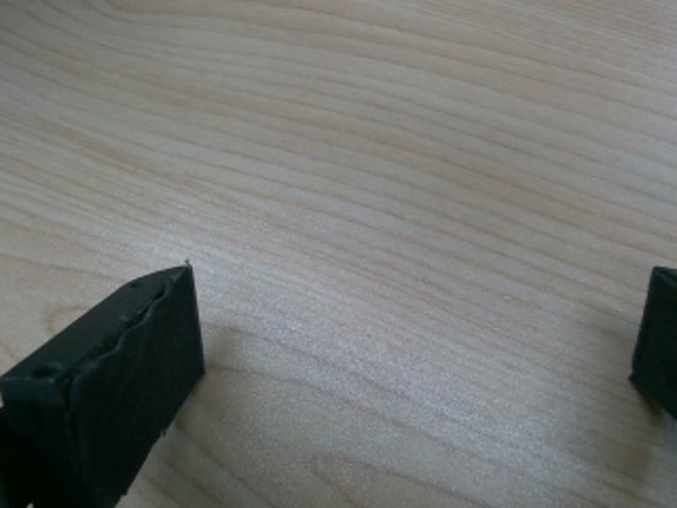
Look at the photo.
depth of point (127, 263) (mm) ... 113
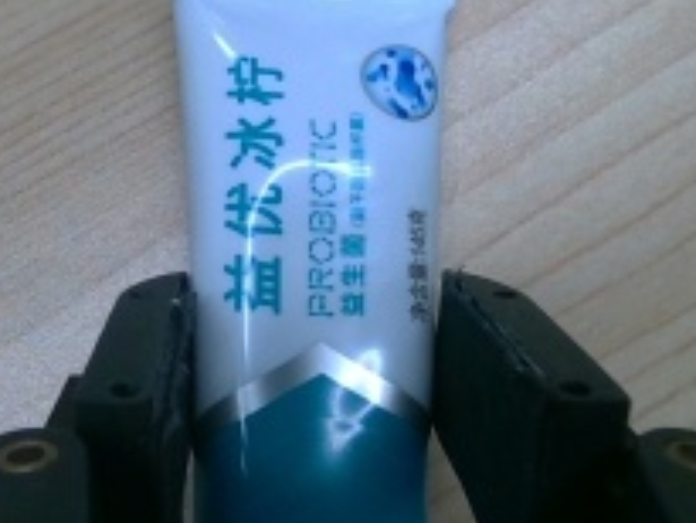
depth of point (572, 266) (mm) ... 125
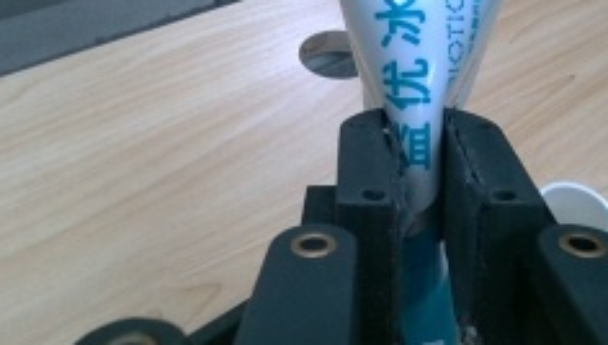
depth of point (52, 284) (mm) ... 248
